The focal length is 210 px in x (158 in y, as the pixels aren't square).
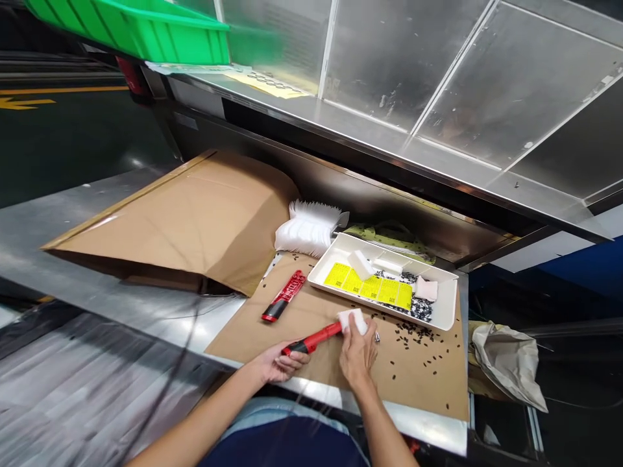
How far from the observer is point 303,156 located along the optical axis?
59.9cm

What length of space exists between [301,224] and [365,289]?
29.4cm

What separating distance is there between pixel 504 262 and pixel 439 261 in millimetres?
202

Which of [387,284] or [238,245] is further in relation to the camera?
[387,284]

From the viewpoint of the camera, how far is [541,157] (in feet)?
1.059

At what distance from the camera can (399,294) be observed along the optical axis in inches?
21.58

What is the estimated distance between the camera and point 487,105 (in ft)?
0.982

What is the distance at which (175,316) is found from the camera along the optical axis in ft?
1.664

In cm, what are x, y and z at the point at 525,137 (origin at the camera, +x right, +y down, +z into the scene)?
(38.3, -23.3, 30.2)

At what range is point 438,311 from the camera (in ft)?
1.655

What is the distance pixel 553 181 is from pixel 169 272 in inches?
34.66

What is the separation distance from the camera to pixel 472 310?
1122 millimetres

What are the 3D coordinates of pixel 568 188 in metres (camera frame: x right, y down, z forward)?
(0.531, -0.126, 0.328)

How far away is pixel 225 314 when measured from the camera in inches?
20.25

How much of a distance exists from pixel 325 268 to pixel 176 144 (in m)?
0.730

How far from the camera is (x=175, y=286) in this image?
21.88 inches

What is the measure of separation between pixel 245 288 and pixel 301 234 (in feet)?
0.668

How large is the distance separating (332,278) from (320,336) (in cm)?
18.1

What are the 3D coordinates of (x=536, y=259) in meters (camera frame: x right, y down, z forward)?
(0.675, 0.106, 0.504)

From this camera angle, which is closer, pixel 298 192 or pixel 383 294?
pixel 383 294

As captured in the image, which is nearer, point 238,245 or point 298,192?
point 238,245
